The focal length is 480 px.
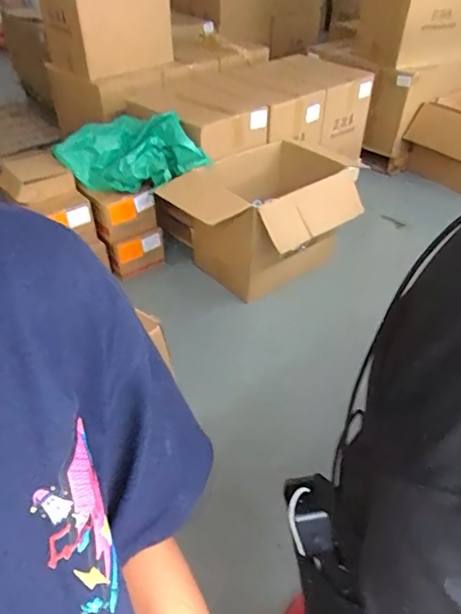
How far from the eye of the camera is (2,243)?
226 mm

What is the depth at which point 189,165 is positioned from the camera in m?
1.65

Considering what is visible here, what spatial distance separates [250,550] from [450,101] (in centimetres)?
191.6

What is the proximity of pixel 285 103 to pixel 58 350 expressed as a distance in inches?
69.08

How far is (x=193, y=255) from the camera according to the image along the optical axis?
194.8 cm

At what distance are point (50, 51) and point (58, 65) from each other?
0.220ft

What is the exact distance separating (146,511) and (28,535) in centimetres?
13.4

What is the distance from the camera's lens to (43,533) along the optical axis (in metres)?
0.23

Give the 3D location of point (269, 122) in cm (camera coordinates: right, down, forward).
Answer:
(14.3, -68.1, 175.9)

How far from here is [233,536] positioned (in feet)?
3.62

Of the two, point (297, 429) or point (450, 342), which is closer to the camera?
point (450, 342)

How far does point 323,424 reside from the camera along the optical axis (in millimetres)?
1786

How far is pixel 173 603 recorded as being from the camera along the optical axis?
348mm

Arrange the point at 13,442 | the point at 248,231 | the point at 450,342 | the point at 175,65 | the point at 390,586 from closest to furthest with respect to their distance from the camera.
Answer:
1. the point at 13,442
2. the point at 390,586
3. the point at 450,342
4. the point at 248,231
5. the point at 175,65

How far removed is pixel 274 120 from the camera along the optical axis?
1.77m

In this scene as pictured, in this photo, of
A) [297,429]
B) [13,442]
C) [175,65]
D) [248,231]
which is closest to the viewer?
[13,442]

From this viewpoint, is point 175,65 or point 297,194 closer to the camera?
point 297,194

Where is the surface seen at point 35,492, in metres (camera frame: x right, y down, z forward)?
(-0.093, 0.088, 0.227)

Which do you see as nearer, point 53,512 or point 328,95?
point 53,512

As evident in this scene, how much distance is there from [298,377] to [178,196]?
822mm

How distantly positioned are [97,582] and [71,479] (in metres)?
0.06

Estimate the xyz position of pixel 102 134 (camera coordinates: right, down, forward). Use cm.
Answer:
(-44.9, -60.8, 167.4)

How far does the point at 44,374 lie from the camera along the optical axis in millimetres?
227
